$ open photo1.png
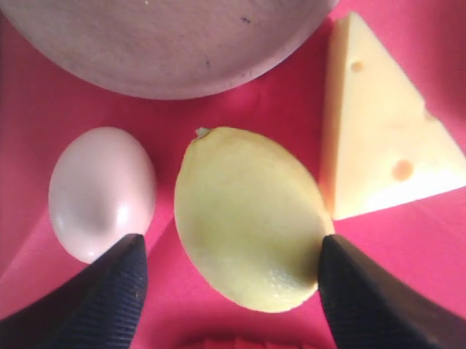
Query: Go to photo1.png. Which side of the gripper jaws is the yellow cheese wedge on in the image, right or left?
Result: right
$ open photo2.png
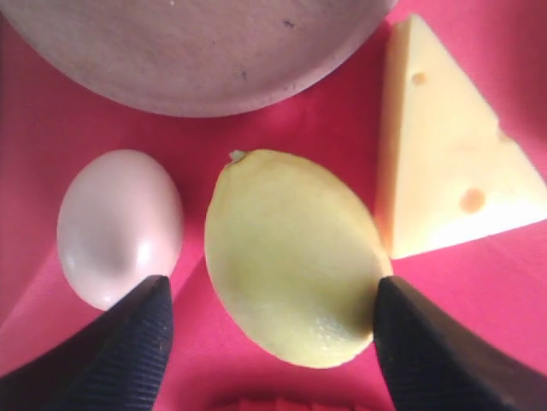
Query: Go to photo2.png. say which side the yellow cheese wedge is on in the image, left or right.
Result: right
